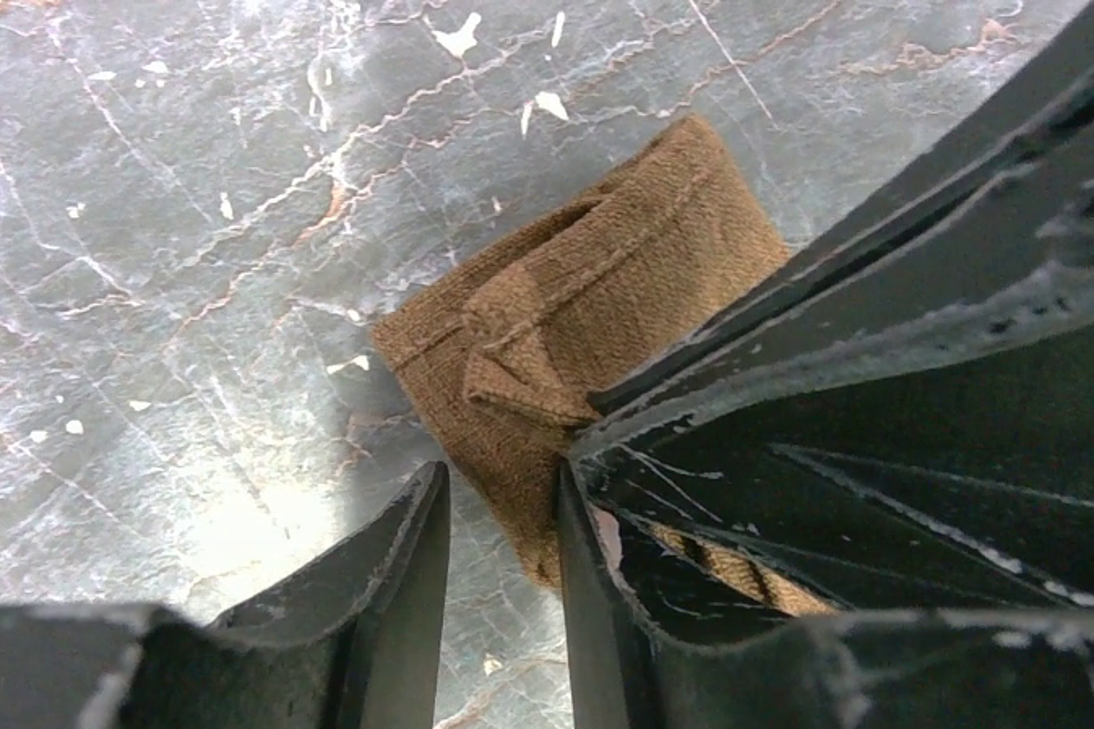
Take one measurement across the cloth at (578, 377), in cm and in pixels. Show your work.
True size: about 8.0 cm
Edges: (453, 463), (780, 239)
Size in the image = sqrt((780 - 453)^2 + (463 - 239)^2) = 396 px
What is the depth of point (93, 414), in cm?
14.6
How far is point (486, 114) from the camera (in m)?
0.16
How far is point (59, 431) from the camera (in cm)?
14.5
